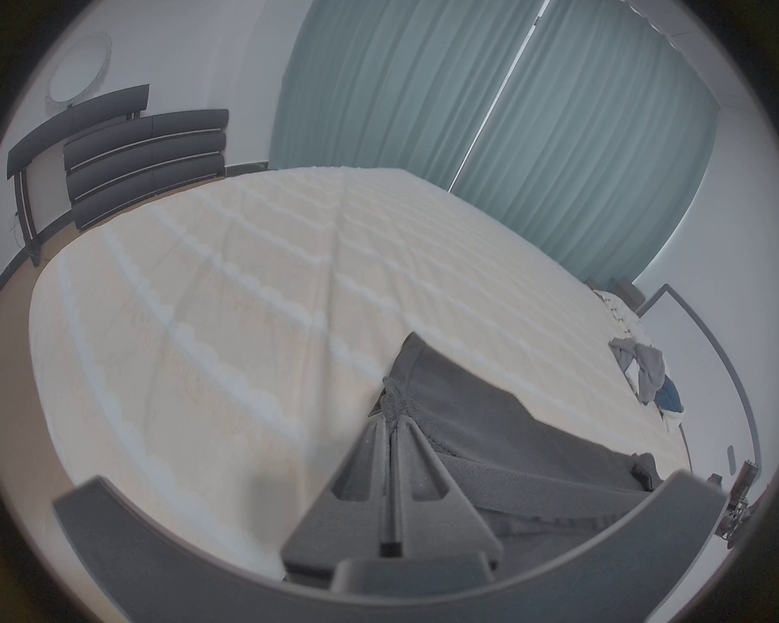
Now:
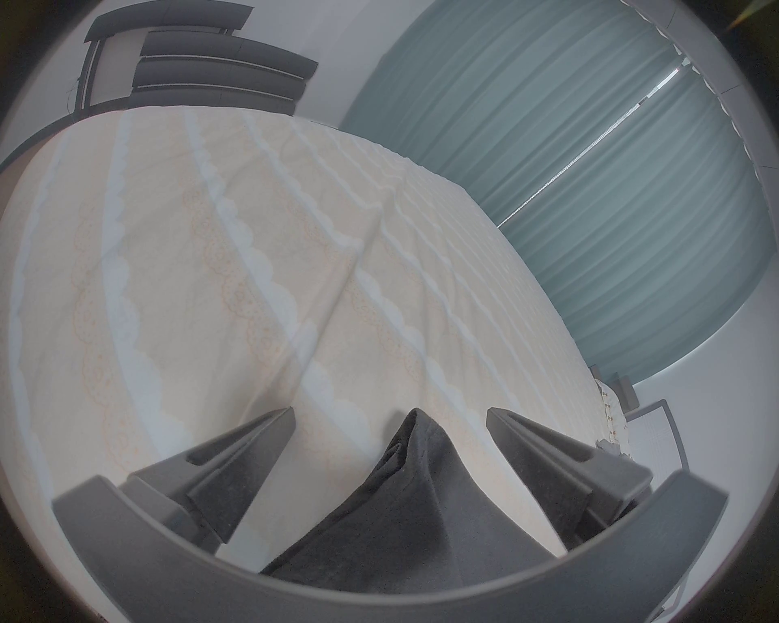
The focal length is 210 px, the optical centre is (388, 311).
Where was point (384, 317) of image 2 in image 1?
[364, 297]
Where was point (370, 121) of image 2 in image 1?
[296, 142]
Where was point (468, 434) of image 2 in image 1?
[454, 353]
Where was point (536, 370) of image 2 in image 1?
[512, 297]
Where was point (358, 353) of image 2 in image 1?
[354, 322]
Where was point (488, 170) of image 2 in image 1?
[419, 143]
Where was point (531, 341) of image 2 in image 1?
[501, 276]
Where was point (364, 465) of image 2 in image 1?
[381, 385]
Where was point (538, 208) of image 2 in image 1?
[477, 158]
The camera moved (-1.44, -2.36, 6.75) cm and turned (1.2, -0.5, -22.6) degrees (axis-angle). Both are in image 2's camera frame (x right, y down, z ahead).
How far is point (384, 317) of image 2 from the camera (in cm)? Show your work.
Match in image 1: (364, 297)
Lens distortion: small
With the camera's turn undone = (364, 297) rotated by (-1.2, 0.5, 22.6) degrees = (372, 294)
Shift in y = 294 - 317 = -23 px
Pixels from centre = 294 - 311 = -17 px
Depth = (focal length * move down - pixels from centre * move ahead) / shift = (210 * (-2.36) - (-17) * 6.75) / (-23) = (-495.6 - (-114.75)) / (-23) = -380.85 / (-23) = 16.6 cm
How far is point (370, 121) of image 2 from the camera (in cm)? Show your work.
Match in image 1: (296, 142)
Lens distortion: too large to triangulate
Estimated depth ~ 141.5 cm
